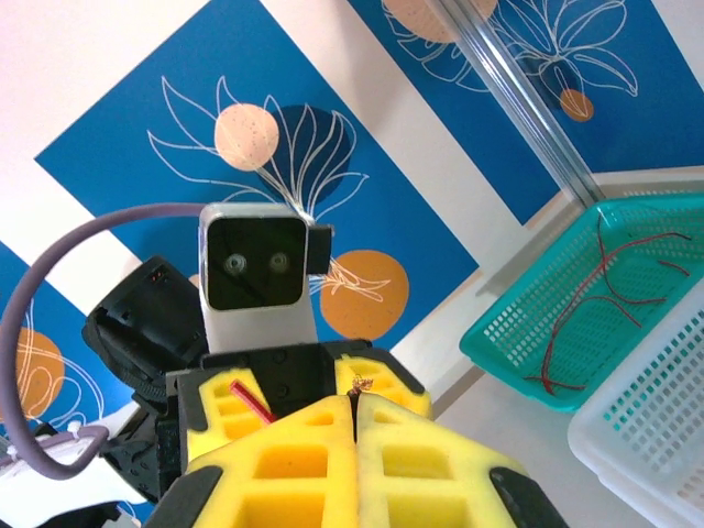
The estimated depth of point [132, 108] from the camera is 649 mm.
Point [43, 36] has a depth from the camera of 612 mm.
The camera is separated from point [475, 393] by 730 mm.
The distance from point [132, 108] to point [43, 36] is 145 mm.
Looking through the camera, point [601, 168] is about 728 mm away.
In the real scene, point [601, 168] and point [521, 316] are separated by 290 mm, point to point.
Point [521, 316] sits 691 mm from the camera.
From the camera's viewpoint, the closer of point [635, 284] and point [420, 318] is point [635, 284].
